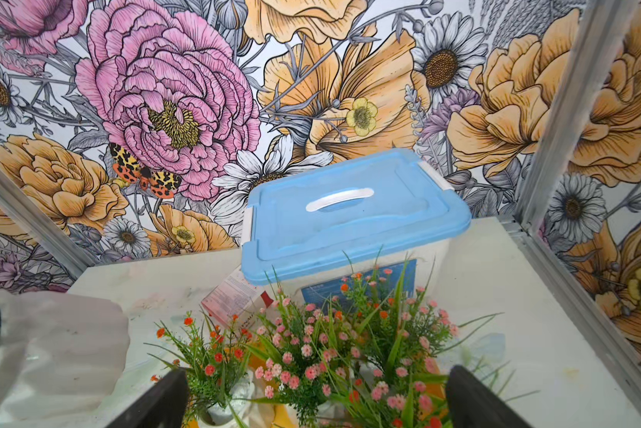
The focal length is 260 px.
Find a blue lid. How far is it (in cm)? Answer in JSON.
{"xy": [355, 207], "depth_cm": 39.3}
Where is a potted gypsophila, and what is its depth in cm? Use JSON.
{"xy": [211, 353], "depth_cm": 32.3}
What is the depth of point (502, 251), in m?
0.510
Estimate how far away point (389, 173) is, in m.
0.438
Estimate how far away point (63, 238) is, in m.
0.746
